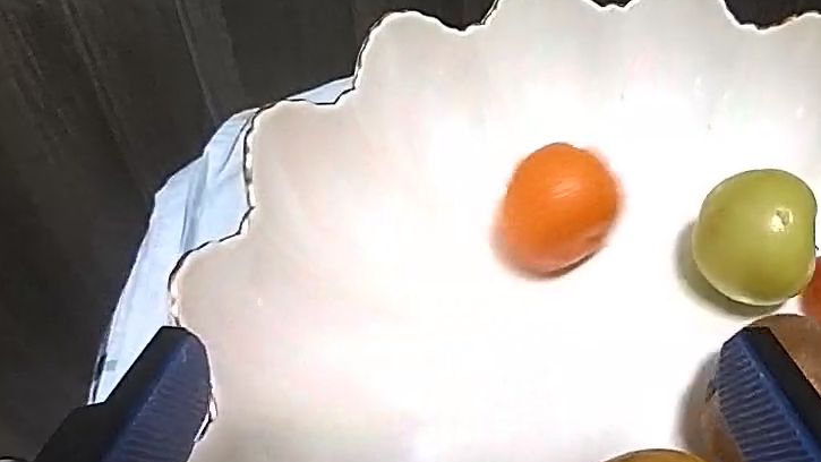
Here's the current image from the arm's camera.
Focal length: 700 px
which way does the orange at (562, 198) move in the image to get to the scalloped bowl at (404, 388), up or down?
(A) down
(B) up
(A) down
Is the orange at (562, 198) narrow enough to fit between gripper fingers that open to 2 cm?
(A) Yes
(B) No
(B) No
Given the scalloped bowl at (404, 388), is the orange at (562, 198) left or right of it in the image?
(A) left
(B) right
(B) right
